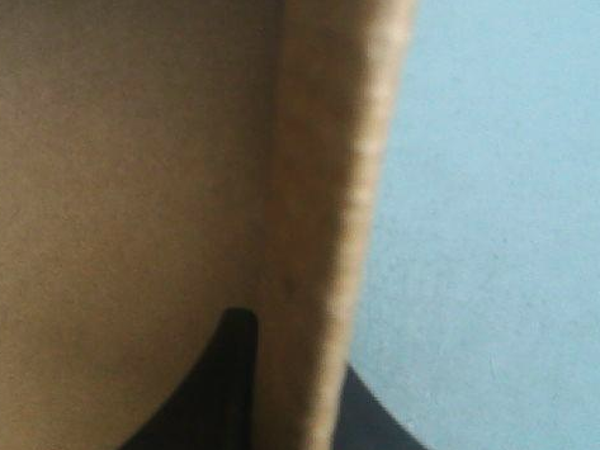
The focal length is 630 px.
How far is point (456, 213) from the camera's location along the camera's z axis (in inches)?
12.71

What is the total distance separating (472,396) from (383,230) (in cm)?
8.9

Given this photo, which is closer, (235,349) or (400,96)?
(235,349)

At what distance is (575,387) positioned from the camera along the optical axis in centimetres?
31.6

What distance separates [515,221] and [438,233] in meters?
0.04

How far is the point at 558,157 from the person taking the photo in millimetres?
330

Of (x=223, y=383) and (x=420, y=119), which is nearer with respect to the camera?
(x=223, y=383)

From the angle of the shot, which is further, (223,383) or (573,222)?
(573,222)

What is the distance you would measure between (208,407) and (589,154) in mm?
300

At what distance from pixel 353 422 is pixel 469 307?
247 millimetres

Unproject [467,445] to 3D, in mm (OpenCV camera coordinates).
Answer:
(78, 103, 308)

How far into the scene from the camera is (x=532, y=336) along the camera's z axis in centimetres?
31.7

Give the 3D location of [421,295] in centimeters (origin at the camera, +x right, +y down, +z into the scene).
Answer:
(6.0, 3.5, 31.6)

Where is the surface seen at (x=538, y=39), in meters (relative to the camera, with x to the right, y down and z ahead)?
(0.126, -0.098, 0.338)

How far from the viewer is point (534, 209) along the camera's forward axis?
1.069 ft

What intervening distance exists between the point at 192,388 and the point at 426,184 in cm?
25.1

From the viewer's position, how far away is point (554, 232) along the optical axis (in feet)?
1.07

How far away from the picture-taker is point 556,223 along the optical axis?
0.33m

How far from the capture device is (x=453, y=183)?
1.065 ft

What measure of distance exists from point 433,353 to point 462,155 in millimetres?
101

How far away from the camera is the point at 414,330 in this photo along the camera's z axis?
314 millimetres
